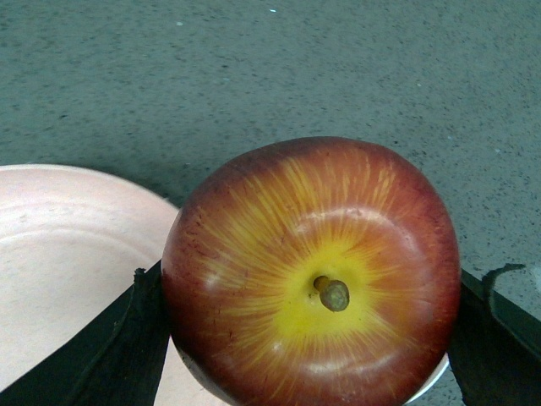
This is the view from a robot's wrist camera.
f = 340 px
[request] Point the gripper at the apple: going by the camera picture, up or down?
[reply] up
